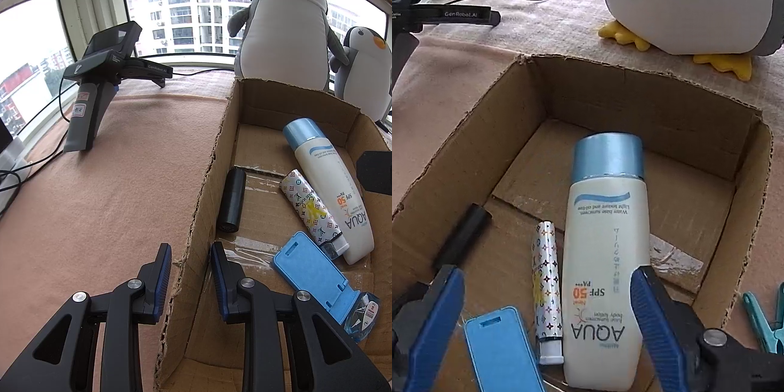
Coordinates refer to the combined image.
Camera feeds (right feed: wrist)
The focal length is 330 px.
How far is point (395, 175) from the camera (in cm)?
27.7
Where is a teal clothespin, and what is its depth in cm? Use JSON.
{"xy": [783, 318], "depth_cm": 14.1}
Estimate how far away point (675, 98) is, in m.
0.178
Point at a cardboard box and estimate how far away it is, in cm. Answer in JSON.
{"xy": [756, 200], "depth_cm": 13.2}
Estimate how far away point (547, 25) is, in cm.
34.1
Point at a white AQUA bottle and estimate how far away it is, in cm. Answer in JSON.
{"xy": [606, 280], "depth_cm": 15.9}
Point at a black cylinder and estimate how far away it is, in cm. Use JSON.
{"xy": [465, 240], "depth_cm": 21.0}
